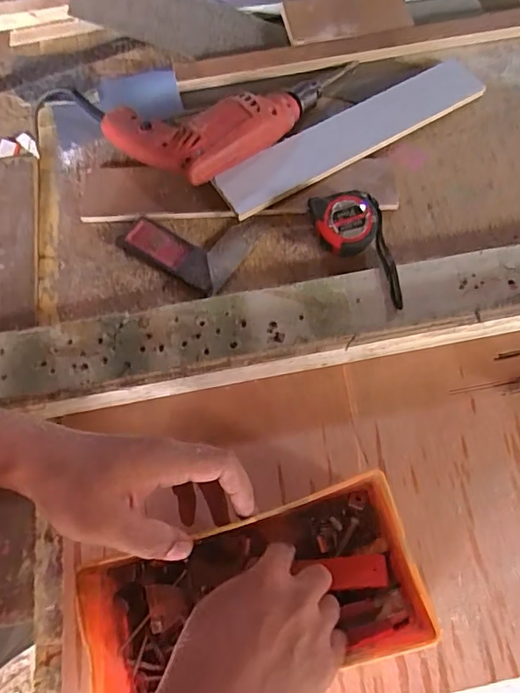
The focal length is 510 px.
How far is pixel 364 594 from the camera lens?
402 millimetres

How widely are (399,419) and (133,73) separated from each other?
561 mm

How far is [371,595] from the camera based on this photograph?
15.78 inches

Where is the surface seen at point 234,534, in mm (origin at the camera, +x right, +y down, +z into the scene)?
(-20, 165, 458)

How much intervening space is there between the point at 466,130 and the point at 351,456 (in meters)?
0.434

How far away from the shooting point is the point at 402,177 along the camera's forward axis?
0.580 m

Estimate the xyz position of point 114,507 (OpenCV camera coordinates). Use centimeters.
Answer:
(-9.4, 10.5, 34.8)

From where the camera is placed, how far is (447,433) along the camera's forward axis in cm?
47.4

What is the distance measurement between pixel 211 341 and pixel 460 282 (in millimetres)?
264

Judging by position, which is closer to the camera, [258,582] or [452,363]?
[258,582]

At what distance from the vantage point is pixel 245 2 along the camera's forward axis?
25.97 inches

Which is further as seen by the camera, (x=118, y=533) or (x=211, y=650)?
(x=118, y=533)

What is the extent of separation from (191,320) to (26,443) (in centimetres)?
20.8

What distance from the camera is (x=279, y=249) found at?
0.563 meters

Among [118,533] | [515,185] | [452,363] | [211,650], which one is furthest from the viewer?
[515,185]

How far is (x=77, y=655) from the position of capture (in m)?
0.444

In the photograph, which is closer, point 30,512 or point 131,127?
point 30,512

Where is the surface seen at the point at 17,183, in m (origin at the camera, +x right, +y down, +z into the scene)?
(-0.281, -0.192, 0.618)

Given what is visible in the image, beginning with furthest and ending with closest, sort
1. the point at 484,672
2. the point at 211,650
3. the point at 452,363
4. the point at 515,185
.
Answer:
the point at 515,185, the point at 452,363, the point at 484,672, the point at 211,650

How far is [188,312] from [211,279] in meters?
0.047

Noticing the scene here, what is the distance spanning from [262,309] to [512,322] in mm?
247

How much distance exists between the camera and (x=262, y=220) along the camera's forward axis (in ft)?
1.903

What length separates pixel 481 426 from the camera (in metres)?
0.473
